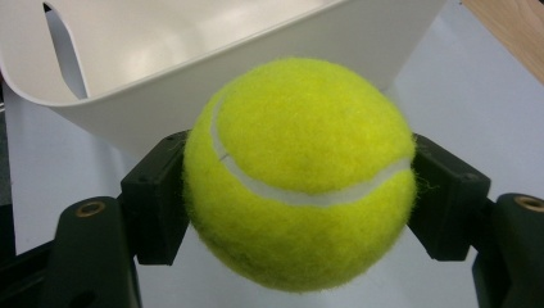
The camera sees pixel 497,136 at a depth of 25 centimeters.
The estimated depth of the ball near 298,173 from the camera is 7 centimeters.
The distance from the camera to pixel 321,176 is 7 centimeters.
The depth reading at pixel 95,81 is 20 centimeters.
